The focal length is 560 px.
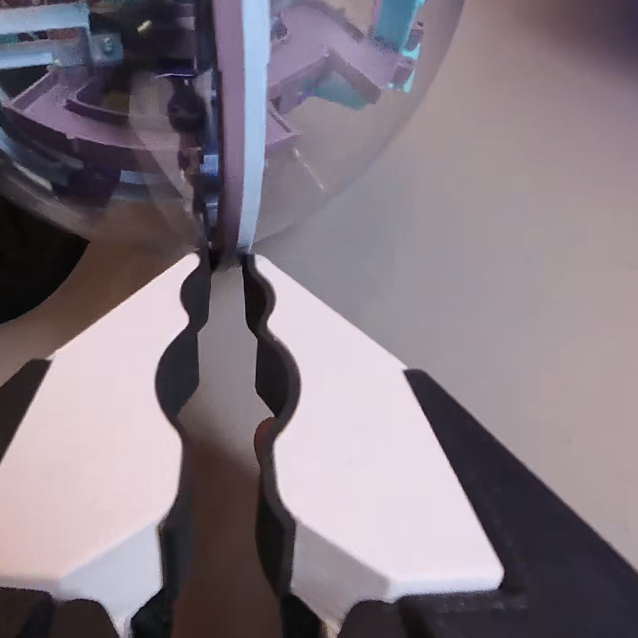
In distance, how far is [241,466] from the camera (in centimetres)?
18.0

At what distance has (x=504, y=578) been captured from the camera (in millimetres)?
68

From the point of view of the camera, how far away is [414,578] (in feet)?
0.218

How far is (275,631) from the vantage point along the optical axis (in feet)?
0.485

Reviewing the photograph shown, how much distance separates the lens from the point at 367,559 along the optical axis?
0.067m

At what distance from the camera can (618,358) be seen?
0.506ft

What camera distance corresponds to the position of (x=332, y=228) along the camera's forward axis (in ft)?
0.736
